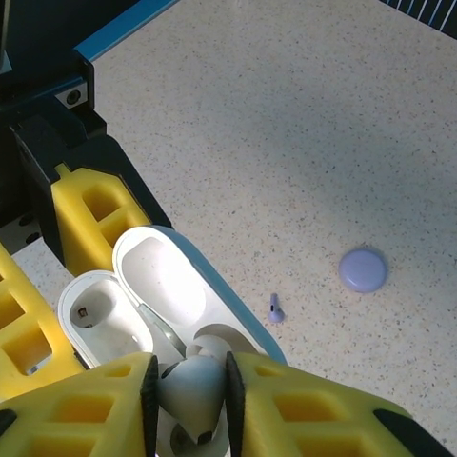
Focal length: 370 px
Question: If a fog effect that thickens with distance were added to this image, which of the earbud @ (191,385) or the smooth round lavender-blue disc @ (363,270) would look more washed out?
Options: the earbud | the smooth round lavender-blue disc
Answer: the smooth round lavender-blue disc

Question: A list of the two items meant to run from right to left was accidentally written left to right. Which item heads that mistaken list, the smooth round lavender-blue disc or the earbud @ (191,385)?
Options: the earbud | the smooth round lavender-blue disc
Answer: the earbud

Question: For a person standing opposite the camera and facing it, which side of the earbud @ (191,385) is the smooth round lavender-blue disc on from their point of view, left or right?
Options: left | right
Answer: left

Question: Suppose a radar at the camera lens pinged once. Would the echo off the earbud @ (191,385) arrive before the echo off the smooth round lavender-blue disc?
Options: yes | no
Answer: yes

